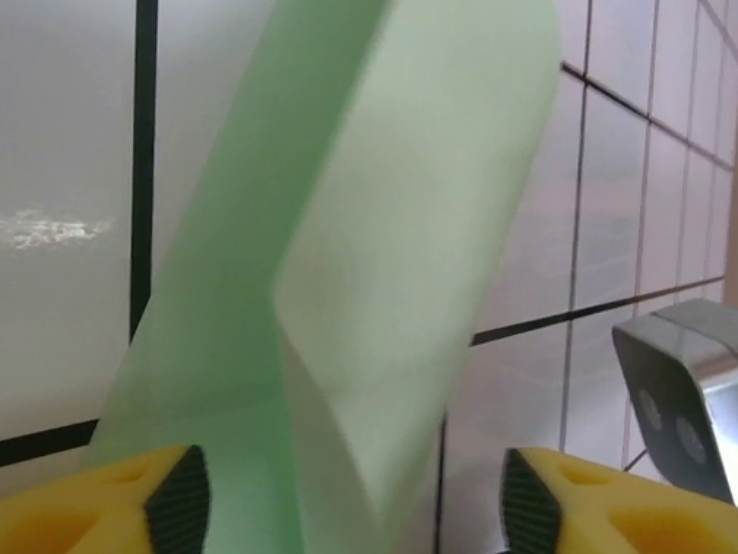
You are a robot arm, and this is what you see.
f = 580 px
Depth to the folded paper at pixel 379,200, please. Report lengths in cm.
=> Its depth is about 14.3 centimetres.
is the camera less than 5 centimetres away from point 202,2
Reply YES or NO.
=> NO
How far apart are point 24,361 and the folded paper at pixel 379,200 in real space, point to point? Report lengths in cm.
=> Just about 8.6 centimetres.
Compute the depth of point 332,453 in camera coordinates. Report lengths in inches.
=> Depth: 5.5 inches.
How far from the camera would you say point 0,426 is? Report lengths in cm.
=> It's about 8.2 centimetres away.
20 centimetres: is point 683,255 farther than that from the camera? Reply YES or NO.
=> YES
